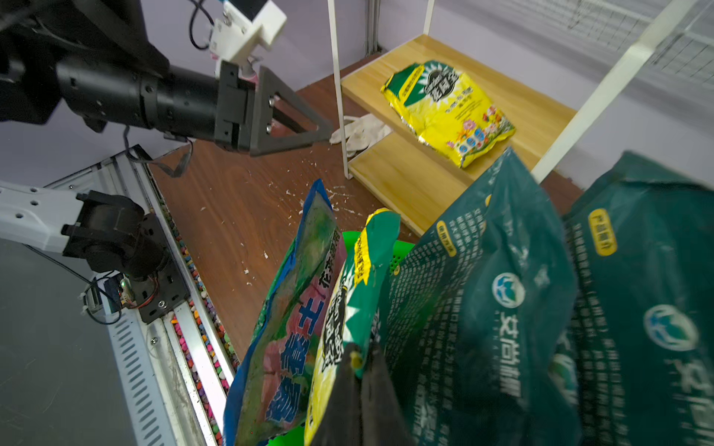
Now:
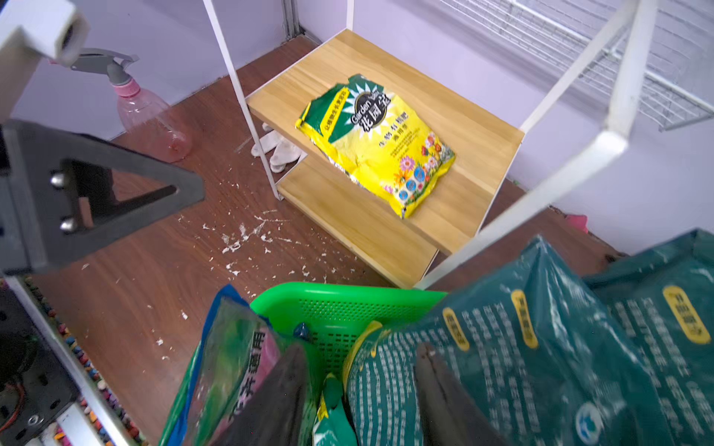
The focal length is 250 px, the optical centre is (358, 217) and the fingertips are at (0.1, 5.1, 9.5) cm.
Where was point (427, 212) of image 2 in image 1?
[481, 168]
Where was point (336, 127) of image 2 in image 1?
[411, 94]
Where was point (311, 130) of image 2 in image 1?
[391, 95]
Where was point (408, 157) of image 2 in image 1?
[470, 120]
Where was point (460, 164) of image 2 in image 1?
[518, 137]
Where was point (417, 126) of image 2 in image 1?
[480, 98]
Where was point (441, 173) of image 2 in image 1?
[499, 139]
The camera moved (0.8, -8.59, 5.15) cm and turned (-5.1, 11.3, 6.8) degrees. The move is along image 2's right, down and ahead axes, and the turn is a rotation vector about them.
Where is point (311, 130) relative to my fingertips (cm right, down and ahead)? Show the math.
Match in image 1: (391, 95)
Lens distortion: small, but non-square pixels can throw off triangulation
Depth ≈ 23.4 cm
Right of the camera ≈ -4.4 cm
Down from the camera ≈ -7.5 cm
Offset = (right, down, depth) − fingertips = (-4.4, -7.5, 23.4) − (0.1, 5.1, 9.5) = (-4.5, -12.6, 13.9) cm
Between the fingers? no
